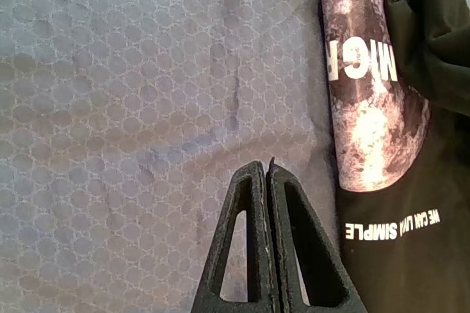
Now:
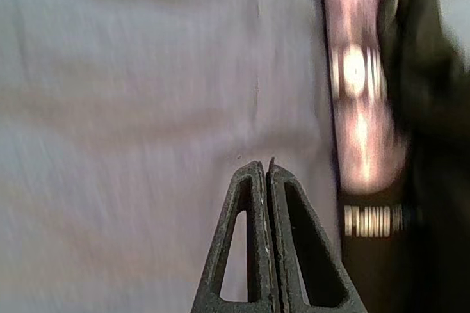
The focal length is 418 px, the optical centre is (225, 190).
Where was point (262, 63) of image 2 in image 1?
[245, 58]
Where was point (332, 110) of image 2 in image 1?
[329, 108]
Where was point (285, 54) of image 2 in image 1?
[273, 46]
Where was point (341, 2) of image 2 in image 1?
out of view
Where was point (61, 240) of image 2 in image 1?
[9, 280]
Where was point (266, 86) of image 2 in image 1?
[250, 86]
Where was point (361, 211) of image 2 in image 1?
[362, 224]
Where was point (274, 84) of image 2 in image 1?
[260, 82]
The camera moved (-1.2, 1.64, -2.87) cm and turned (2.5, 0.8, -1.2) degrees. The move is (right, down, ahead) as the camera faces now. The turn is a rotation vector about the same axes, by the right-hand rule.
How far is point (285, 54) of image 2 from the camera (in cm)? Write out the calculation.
Match in image 1: (273, 46)
Lens distortion: small
Corrected for the turn = (273, 46) rotated by (-2.5, -0.8, 1.2) degrees = (269, 67)
Parallax in x = 269 - 285 = -16 px
Pixels from centre = 269 - 225 = 44 px
Depth = (focal length * move right - pixels from centre * move ahead) / parallax = (418 * (-1.2) - 44 * (-2.87)) / (-16) = (-501.6 - (-126.28)) / (-16) = -375.32 / (-16) = 23.5 cm
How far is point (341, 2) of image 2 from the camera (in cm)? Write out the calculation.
Match in image 1: out of view, so can't triangulate
Depth ~ 24.0 cm
